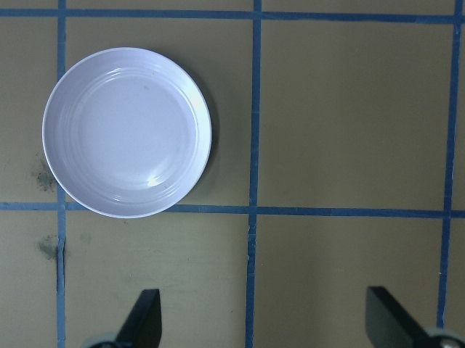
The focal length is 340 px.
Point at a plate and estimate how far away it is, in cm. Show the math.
Location: (126, 126)
Endpoints: (126, 47), (126, 217)
Apparent size = 217 − 47 = 170 px
Physical size ≈ 19.6 cm
Distance = focal length × physical size ÷ apparent size = 340 × 19.6 ÷ 170 = 39.2 cm
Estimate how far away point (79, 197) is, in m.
0.392
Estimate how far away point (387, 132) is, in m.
0.408
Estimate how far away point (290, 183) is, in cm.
41.2
